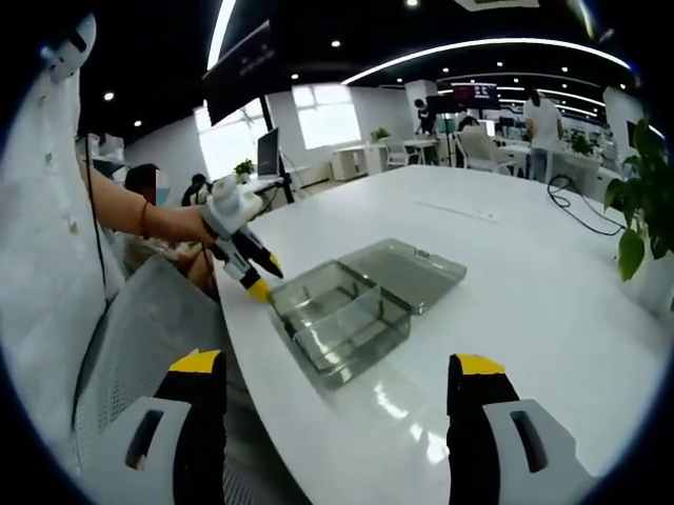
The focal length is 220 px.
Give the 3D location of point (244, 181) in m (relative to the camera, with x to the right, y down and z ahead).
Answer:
(-1.280, -1.045, 2.758)

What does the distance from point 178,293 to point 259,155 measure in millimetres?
1021

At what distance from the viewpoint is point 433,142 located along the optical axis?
319.7 centimetres

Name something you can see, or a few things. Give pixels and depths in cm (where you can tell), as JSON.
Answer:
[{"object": "grey mesh chair", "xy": [137, 347]}, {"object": "box", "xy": [337, 315], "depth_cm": 23.7}]

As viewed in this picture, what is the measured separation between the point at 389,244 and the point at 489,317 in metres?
0.21

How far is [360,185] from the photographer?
954 millimetres

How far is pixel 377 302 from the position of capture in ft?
0.87

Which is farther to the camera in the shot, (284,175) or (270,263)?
(284,175)

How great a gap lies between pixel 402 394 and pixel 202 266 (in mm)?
1027

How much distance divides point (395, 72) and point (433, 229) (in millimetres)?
5973

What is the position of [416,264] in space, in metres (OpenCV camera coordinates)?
(0.120, 0.011, 0.327)

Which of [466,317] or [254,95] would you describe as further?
[254,95]

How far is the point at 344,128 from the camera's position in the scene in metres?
4.96

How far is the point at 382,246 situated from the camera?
0.39 meters

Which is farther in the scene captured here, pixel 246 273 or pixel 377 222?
pixel 377 222

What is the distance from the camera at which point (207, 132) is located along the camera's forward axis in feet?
12.05

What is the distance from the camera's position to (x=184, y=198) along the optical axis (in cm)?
265.3

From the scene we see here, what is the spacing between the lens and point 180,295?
29.2 cm
